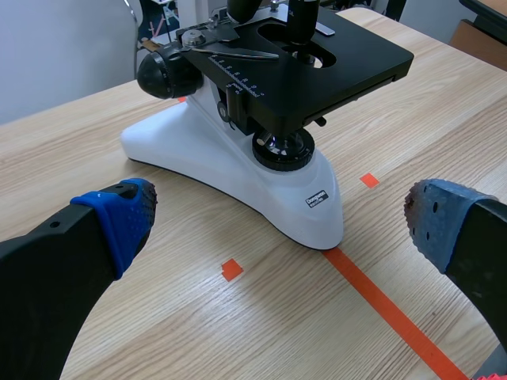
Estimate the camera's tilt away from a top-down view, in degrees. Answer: 39 degrees.
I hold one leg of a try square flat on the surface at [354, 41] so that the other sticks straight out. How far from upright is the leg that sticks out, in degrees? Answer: 1 degree.
